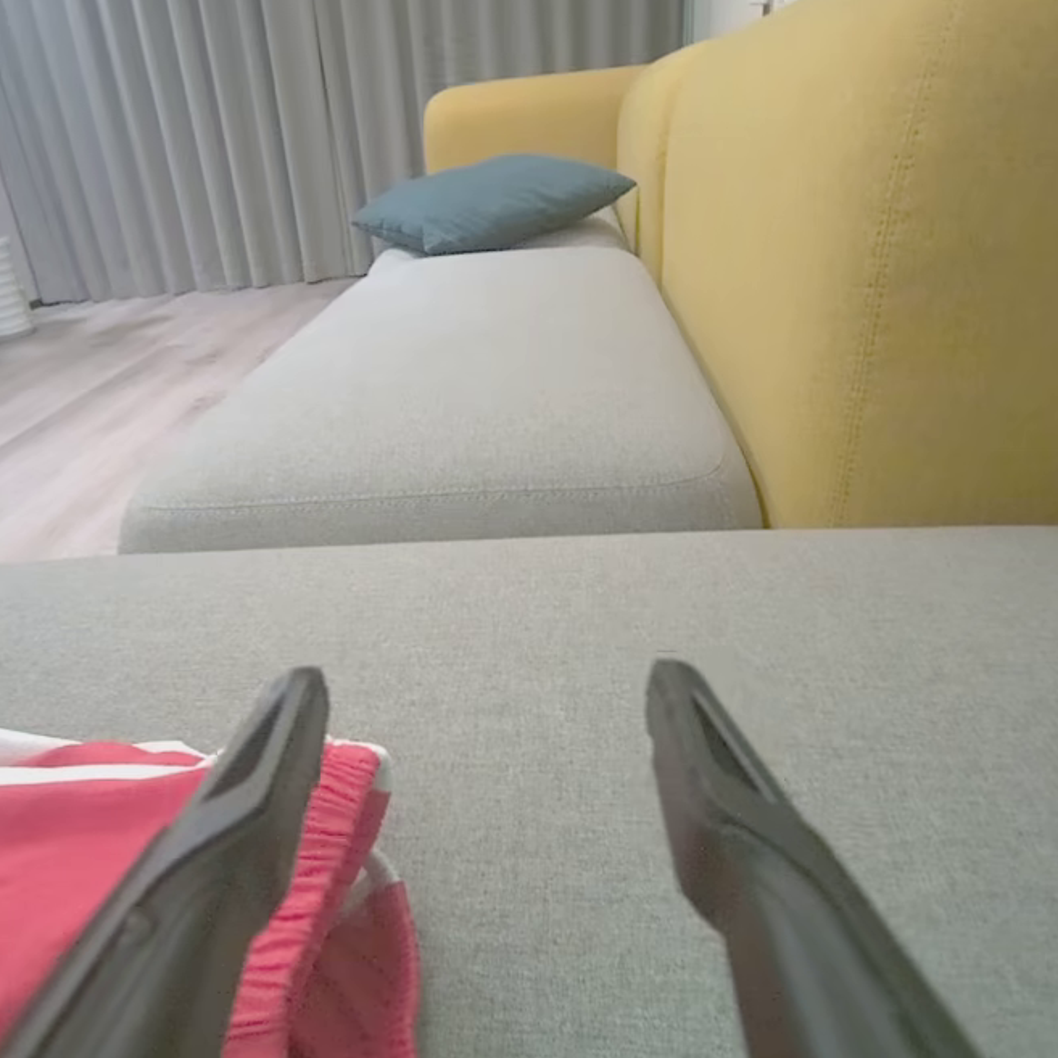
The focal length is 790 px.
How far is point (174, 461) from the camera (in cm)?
72.2
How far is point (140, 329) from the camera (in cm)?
305.4
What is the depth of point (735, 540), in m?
0.450
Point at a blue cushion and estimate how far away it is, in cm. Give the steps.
Location: (485, 205)
Edges: (375, 236), (612, 171)
Size in the image = √((612 − 375)² + (236 − 171)²) = 246 px
True size ≈ 51.3 cm
Distance from the camera = focal length × true size ÷ size in the image = 790 × 51.3 ÷ 246 = 164.7 cm
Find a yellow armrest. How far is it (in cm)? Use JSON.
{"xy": [543, 113], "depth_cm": 246.4}
